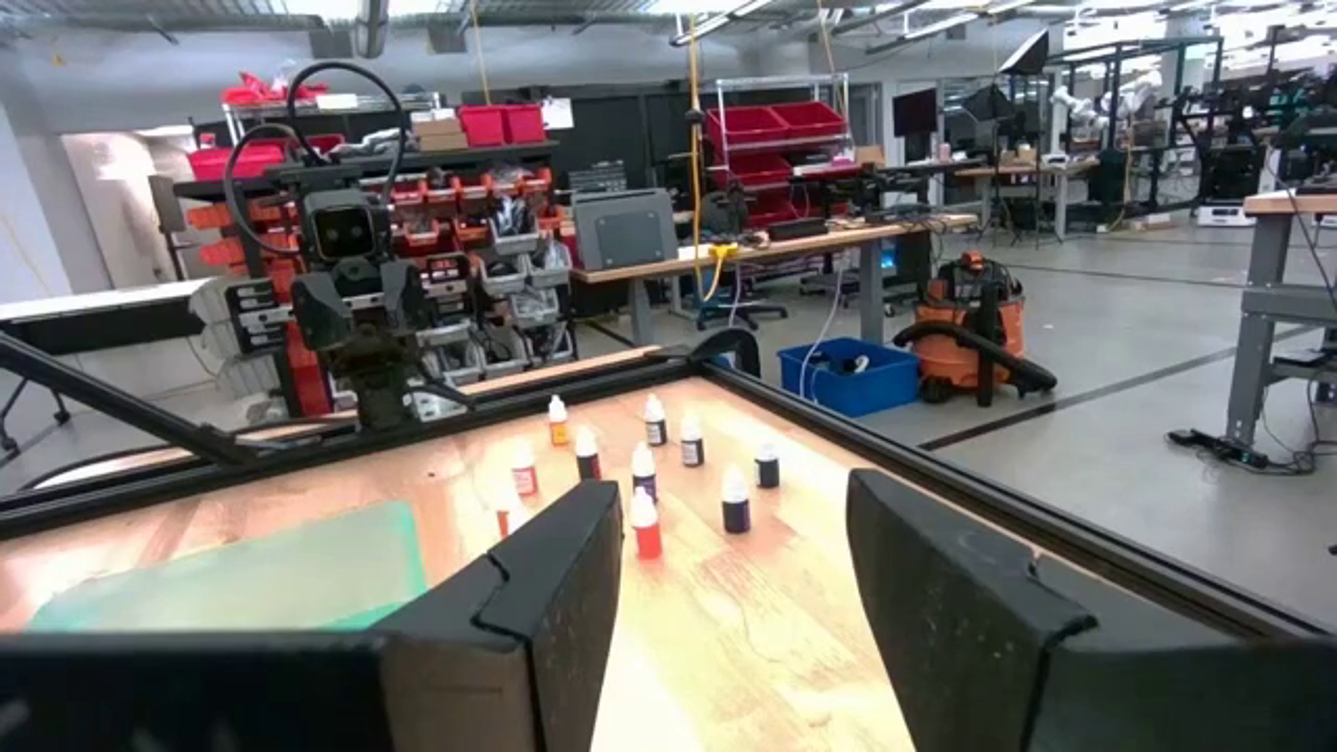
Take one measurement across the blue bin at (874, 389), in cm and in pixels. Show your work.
True span ≈ 57.9 cm
Edge pixels: (782, 378), (918, 378)
Apparent span = 918 - 782 = 136 px
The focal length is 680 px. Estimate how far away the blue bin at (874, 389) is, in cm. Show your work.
Distance from the camera = focal length · true span / apparent span = 680 · 57.9 / 136 = 289.5 cm
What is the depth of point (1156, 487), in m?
2.035
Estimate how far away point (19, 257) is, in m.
4.108
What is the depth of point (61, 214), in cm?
435.4
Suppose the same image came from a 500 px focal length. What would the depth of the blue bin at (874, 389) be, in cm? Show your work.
Distance from the camera = focal length · true span / apparent span = 500 · 57.9 / 136 = 212.9 cm
